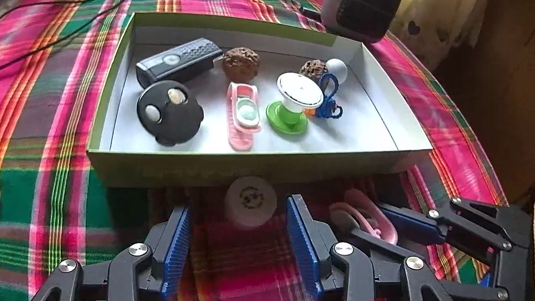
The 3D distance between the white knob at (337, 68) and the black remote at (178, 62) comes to 5.7 in.
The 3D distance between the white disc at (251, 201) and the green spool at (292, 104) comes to 2.9 in.
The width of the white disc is 1.1 in.
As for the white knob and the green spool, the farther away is the white knob.
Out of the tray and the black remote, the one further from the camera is the black remote.
